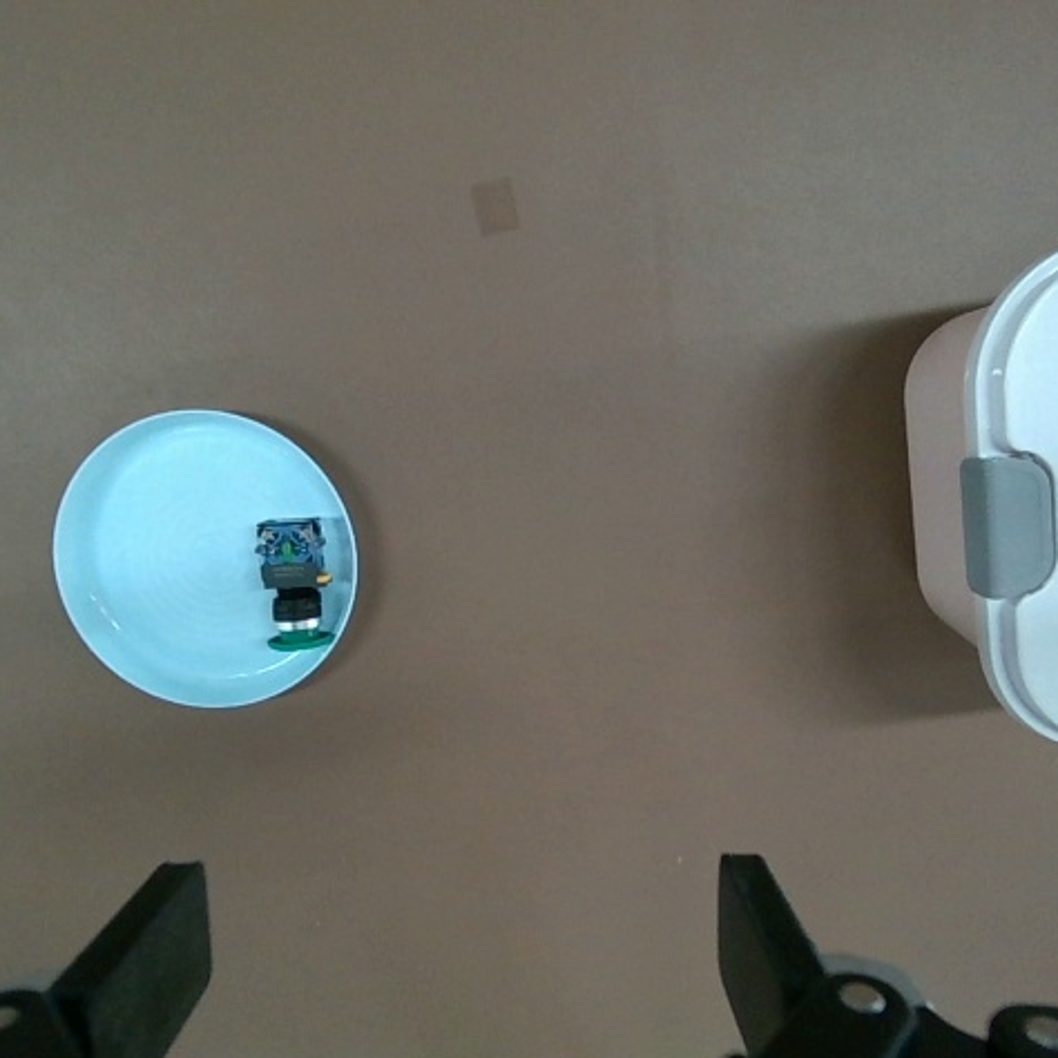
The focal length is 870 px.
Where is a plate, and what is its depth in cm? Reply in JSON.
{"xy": [166, 597], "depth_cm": 54.3}
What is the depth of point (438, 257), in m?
0.506
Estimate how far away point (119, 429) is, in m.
0.526
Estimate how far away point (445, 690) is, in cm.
55.3
